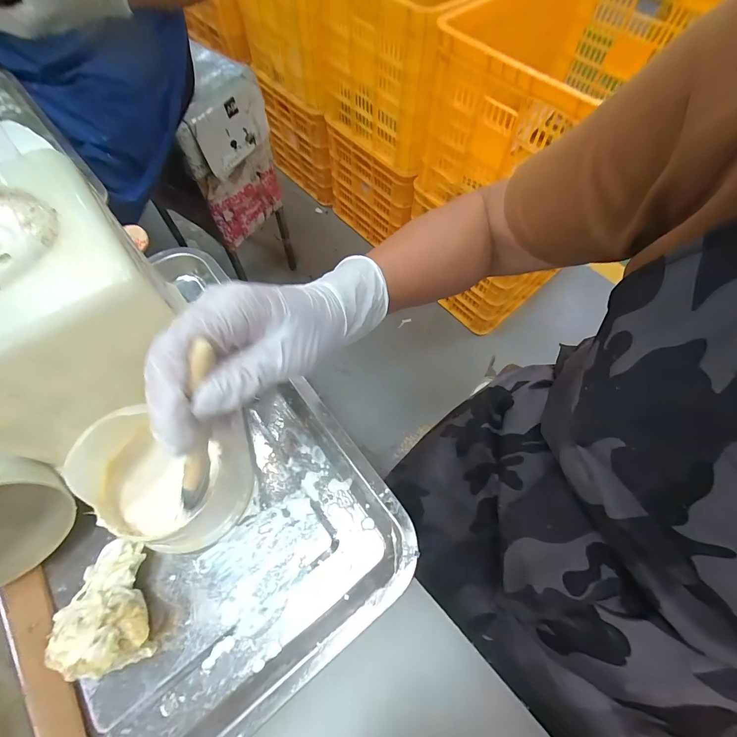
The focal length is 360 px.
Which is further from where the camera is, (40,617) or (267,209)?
(267,209)

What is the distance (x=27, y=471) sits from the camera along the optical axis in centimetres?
23.1

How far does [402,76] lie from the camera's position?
0.881 metres

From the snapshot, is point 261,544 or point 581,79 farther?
point 581,79

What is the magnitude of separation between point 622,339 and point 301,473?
0.816 ft

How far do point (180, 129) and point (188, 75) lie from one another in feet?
0.340

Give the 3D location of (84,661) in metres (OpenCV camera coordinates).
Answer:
(-0.170, 0.176, 0.216)

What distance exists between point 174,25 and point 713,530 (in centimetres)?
98.8

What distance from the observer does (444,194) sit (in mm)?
974

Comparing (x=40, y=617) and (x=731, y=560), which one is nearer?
(x=731, y=560)

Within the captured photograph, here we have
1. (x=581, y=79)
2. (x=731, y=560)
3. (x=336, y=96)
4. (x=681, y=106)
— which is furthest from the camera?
(x=336, y=96)

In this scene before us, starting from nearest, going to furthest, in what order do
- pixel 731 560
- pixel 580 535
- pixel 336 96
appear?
1. pixel 731 560
2. pixel 580 535
3. pixel 336 96

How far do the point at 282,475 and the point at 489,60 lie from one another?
2.553ft

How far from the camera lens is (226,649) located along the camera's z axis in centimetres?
24.9

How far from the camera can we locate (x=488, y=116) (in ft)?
2.366

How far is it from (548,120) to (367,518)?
0.731 meters

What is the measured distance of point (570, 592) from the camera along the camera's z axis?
29.9cm

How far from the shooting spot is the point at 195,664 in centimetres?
24.5

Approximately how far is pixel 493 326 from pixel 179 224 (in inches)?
50.28

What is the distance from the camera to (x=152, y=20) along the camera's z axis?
0.566 meters

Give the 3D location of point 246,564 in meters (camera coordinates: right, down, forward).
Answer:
(-0.091, 0.146, 0.268)

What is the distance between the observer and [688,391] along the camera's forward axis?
0.609 feet

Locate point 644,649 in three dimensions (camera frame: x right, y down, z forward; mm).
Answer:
(210, 214, 275)
